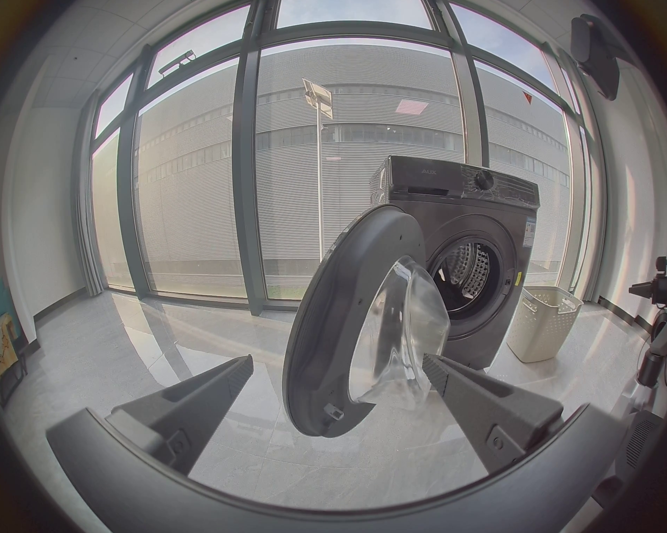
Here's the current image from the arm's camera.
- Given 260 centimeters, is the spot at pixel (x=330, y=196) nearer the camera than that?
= Yes.
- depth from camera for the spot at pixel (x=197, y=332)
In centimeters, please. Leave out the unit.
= 95.9
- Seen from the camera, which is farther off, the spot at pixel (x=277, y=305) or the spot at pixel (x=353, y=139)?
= spot at pixel (x=277, y=305)
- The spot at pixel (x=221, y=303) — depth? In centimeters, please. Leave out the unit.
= 127.4
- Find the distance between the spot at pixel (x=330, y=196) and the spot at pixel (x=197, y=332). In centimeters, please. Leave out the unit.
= 121.0
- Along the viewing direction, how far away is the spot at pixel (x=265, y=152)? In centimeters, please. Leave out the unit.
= 99.7
